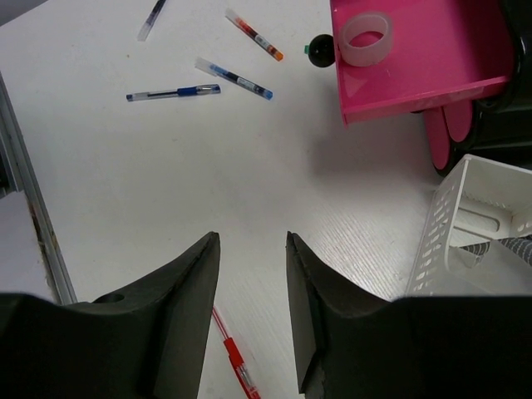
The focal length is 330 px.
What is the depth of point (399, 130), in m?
0.414
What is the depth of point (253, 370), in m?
0.339
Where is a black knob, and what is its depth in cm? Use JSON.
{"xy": [320, 50], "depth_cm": 31.5}
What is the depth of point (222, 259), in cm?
38.8
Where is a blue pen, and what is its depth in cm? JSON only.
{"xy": [204, 66], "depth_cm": 50.2}
